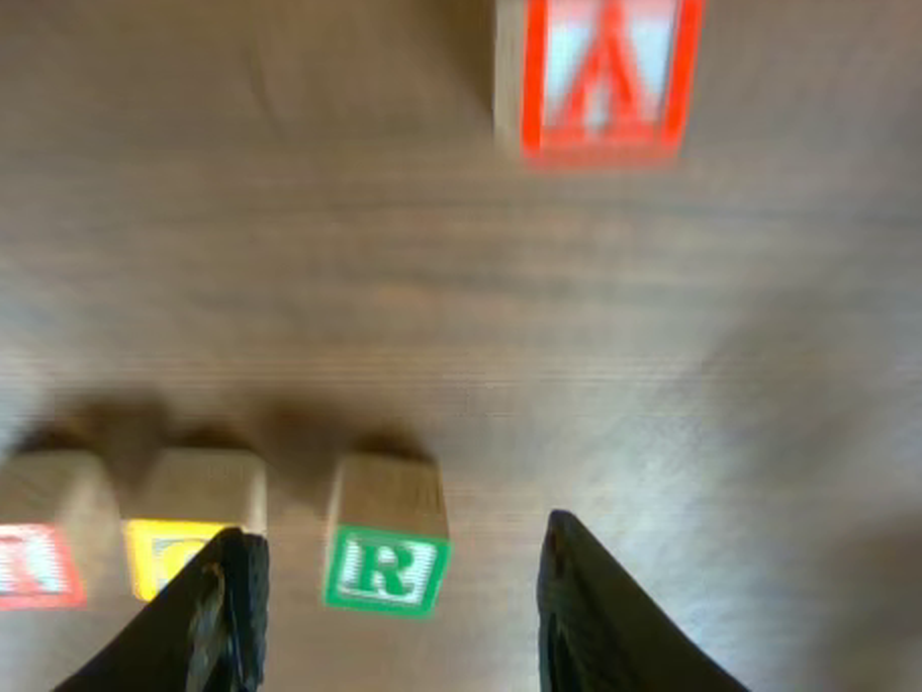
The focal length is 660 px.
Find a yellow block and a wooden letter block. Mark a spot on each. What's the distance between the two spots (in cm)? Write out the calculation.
Yellow block: at (164, 541), depth ≈ 16.1 cm
Wooden letter block: at (389, 531), depth ≈ 16.1 cm
Offset across the image ≈ 5.5 cm
Depth offset = 16.1 - 16.1 = 0.0 cm
Total distance = √(offset across the image² + depth offset²) = √(5.5² + 0.0²) = 5.5 cm
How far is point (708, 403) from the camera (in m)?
0.17
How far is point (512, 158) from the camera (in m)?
0.15
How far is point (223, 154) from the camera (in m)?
0.15
